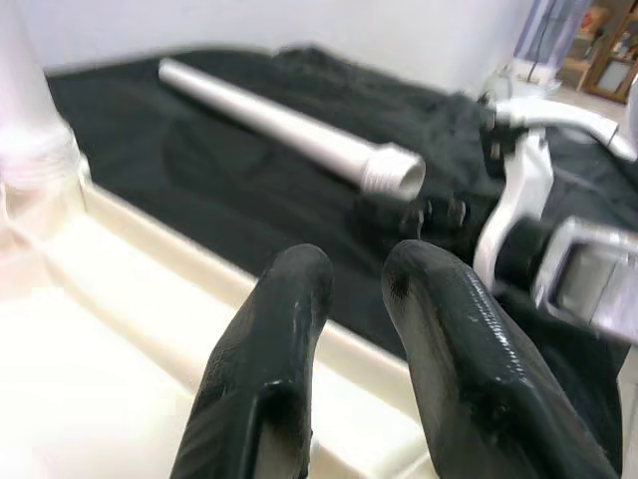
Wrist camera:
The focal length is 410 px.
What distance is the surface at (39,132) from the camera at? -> 0.254 m.
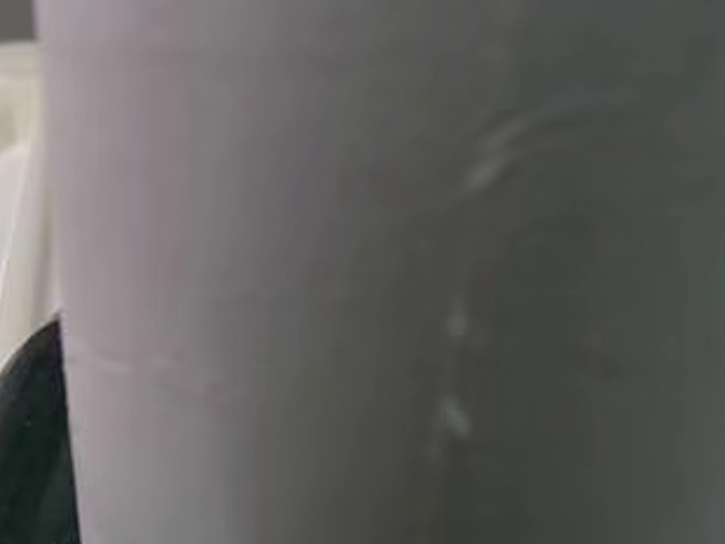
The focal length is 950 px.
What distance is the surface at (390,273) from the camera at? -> 0.048 m.
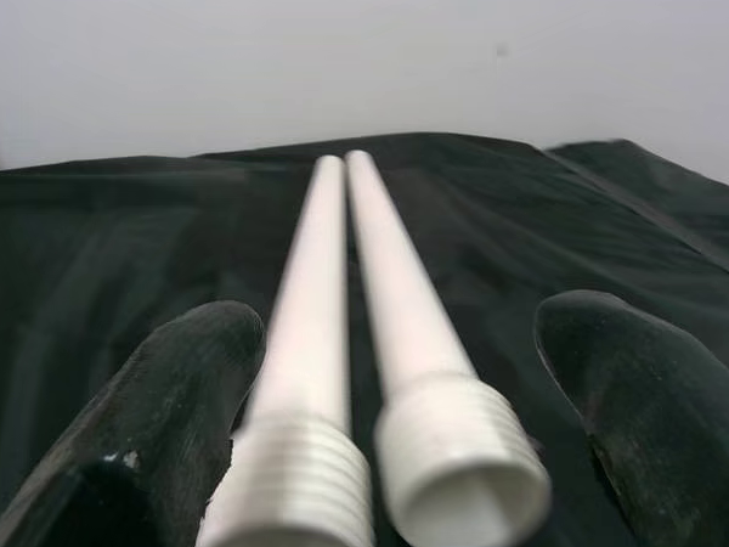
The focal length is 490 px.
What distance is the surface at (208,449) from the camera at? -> 0.071 m.
